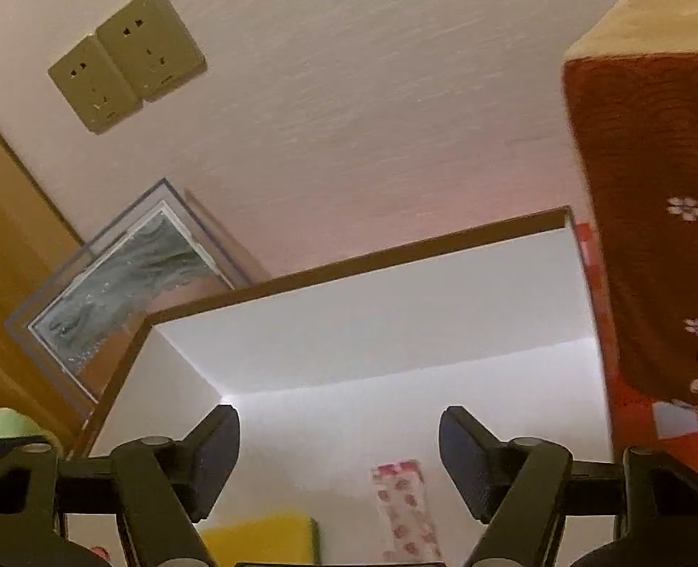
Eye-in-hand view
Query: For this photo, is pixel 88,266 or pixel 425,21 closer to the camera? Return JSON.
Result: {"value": "pixel 425,21"}
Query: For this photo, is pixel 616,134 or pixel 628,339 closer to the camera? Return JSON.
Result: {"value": "pixel 616,134"}
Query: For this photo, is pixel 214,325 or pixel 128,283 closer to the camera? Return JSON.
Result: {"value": "pixel 214,325"}
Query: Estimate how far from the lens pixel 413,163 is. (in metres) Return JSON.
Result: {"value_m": 0.454}
